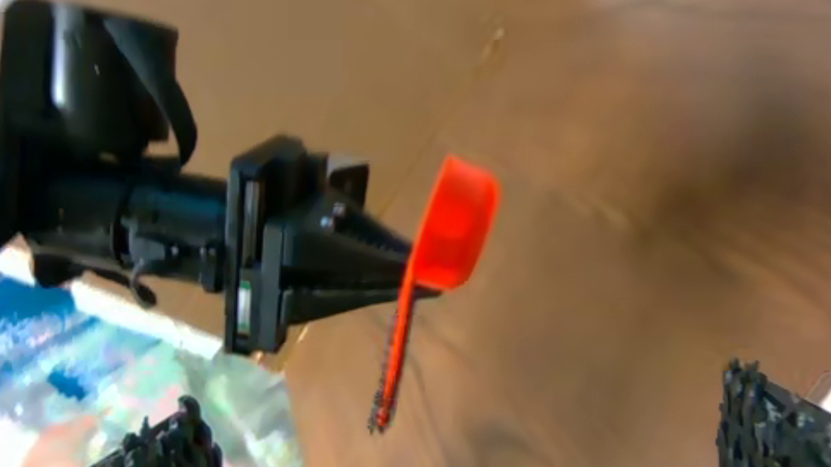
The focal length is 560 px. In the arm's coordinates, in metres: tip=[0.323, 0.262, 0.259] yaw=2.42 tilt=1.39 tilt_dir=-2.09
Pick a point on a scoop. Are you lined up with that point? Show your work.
Scoop: at (456, 224)
Where the gripper would land if lowered vertically: below the picture
Offset right in the picture ≈ -0.049 m
Offset up in the picture ≈ 0.145 m
Picture right, in the arm's axes = (cos(yaw), sin(yaw)) = (cos(2.42), sin(2.42)) = (-0.751, 0.661)
Picture up, in the arm's axes = (-sin(yaw), cos(yaw)) = (-0.661, -0.751)
Move = offset right * picture right + offset up * picture up = -0.049 * (-0.751, 0.661) + 0.145 * (-0.661, -0.751) = (-0.059, -0.141) m
New position = tip + move = (0.323, 0.262) + (-0.059, -0.141) = (0.264, 0.121) m
Length of the move = sqrt((-0.059)^2 + (-0.141)^2) = 0.153 m
Lined up (within 0.02 m)? 0.153 >= 0.02, so no
